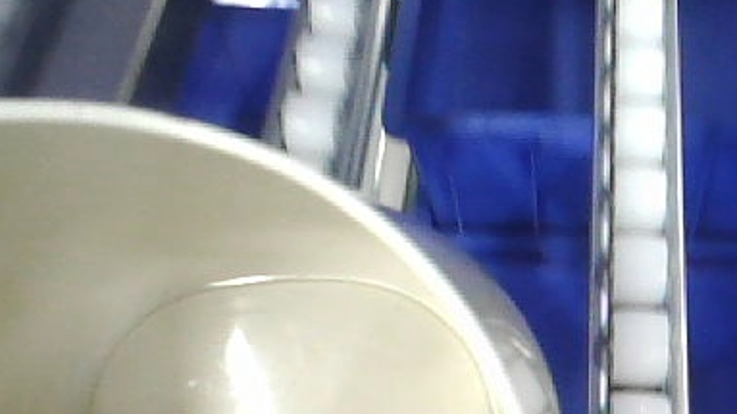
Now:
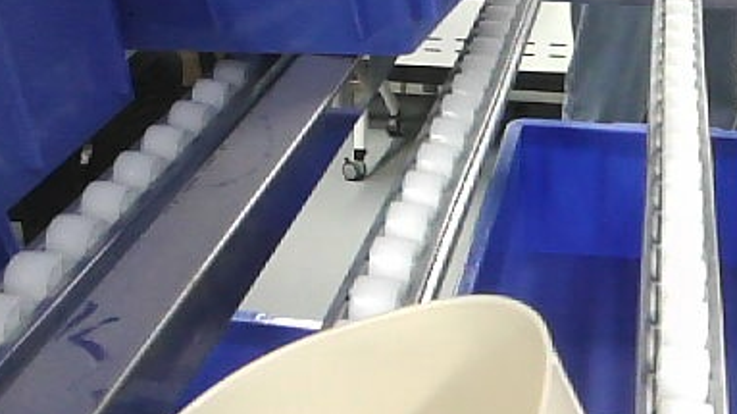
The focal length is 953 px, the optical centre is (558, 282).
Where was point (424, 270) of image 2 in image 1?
[374, 16]
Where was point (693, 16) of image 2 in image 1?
out of view
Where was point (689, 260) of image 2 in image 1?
out of view
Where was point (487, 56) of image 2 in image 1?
out of view
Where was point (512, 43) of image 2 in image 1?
out of view
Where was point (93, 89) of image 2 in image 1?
out of view
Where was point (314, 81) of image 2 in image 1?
out of view
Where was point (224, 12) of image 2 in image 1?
out of view
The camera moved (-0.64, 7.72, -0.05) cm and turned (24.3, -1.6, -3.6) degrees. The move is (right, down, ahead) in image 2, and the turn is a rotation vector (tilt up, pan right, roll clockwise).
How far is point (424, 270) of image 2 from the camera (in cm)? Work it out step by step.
In image 1: (374, 16)
Lens distortion: small
With the camera's turn undone = (374, 16) rotated by (-24.3, 1.6, 3.6) degrees = (410, 418)
Disparity in y = 418 − 270 = 148 px
Pixels from centre = 418 − 282 = 136 px
Depth = (focal length × move down − pixels from centre × move ahead) / disparity = (953 × 7.72 − 136 × (-0.05)) / 148 = (7357.16 − (-6.8)) / 148 = 7363.96 / 148 = 49.8 cm
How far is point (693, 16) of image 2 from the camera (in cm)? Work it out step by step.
In image 1: out of view, so can't triangulate
Depth by eye ≈ 81.0 cm
